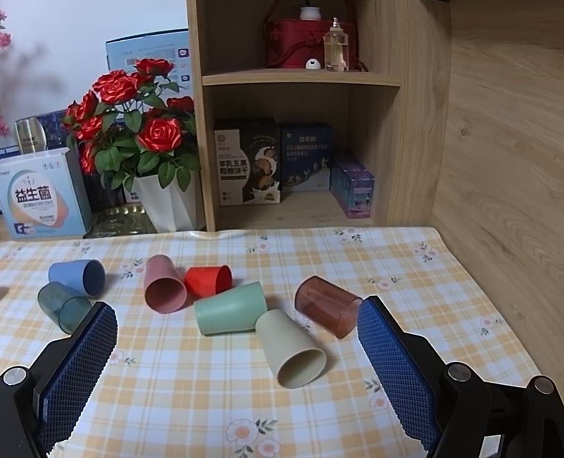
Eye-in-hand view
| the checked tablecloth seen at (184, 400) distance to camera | 39.1 centimeters. |
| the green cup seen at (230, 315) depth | 48.1 centimeters. |
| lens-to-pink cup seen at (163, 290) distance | 56.3 centimeters. |
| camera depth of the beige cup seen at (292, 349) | 40.1 centimeters. |
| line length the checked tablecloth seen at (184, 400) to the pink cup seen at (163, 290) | 22.6 centimeters. |
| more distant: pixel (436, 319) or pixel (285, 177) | Pixel (285, 177). |
